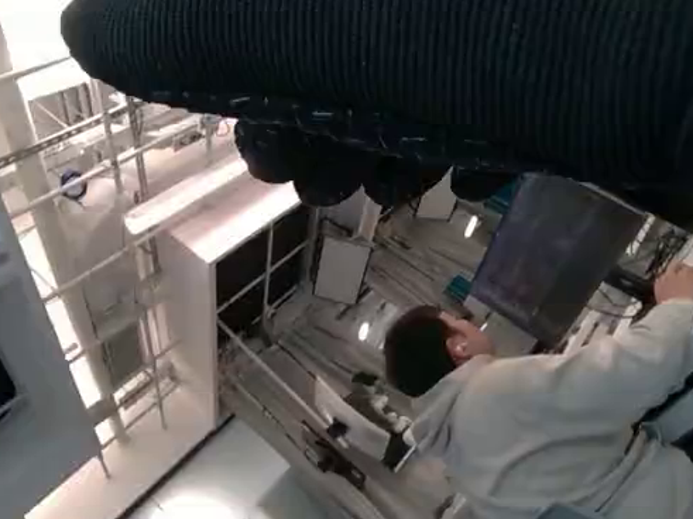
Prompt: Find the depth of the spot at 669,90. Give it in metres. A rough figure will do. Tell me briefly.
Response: The distance between the lens and the spot at 669,90 is 0.06 metres.

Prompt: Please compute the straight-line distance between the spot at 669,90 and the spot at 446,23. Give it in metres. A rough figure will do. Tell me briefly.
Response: A string stretched from the spot at 669,90 to the spot at 446,23 would measure 0.02 metres.

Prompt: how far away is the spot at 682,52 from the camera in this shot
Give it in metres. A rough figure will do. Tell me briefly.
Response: The spot at 682,52 sits 0.05 metres from the camera.

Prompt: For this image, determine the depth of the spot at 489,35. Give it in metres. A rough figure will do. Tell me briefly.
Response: In this image, the depth of the spot at 489,35 is roughly 0.06 metres.

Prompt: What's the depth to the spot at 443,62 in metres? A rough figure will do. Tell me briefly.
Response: In camera coordinates, the spot at 443,62 has a depth of 0.06 metres.

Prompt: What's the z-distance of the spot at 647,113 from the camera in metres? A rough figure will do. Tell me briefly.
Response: The spot at 647,113 lies at roughly 0.06 metres from the camera.

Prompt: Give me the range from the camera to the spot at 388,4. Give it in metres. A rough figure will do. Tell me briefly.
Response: The depth of the spot at 388,4 is 0.06 metres.

